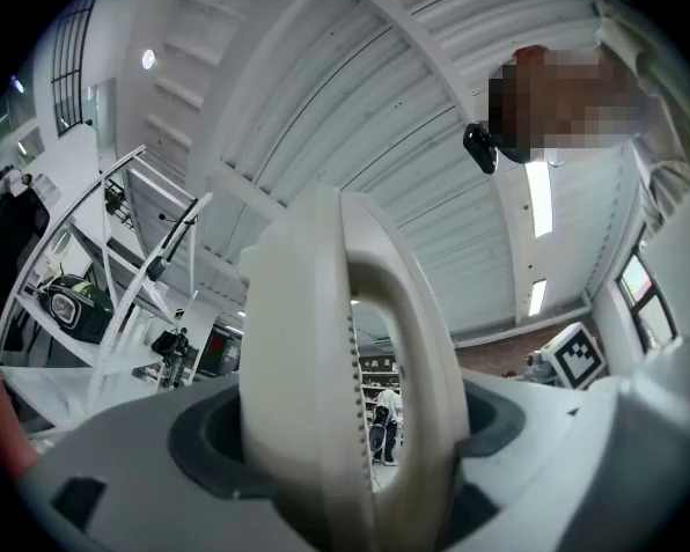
Q: Is distance camera to the surface at (496,323) smaller than 6 meters?
Options: No | Yes
A: Yes
Q: Give the depth of the surface at (211,218) relative to the camera.
Options: 2.2 meters | 1.3 meters | 3.8 meters
A: 2.2 meters
Q: Tell me how far into the scene the surface at (469,286) sits, measured from the camera.
Options: 1.0 meters | 1.6 meters | 0.7 meters | 2.5 meters
A: 2.5 meters
Q: What's the depth of the surface at (435,191) in this frame?
Options: 2.5 meters | 4.1 meters | 1.5 meters | 0.9 meters
A: 1.5 meters
Q: Give me the depth of the surface at (261,140).
Options: 2.2 meters | 1.4 meters
A: 1.4 meters
Q: Distance of the surface at (214,288) from the lens?
Options: 2.7 meters | 4.3 meters | 10.7 meters | 6.8 meters
A: 4.3 meters
Q: depth from camera for the surface at (437,257)
Options: 3.1 meters | 4.3 meters | 1.6 meters | 2.2 meters
A: 2.2 meters
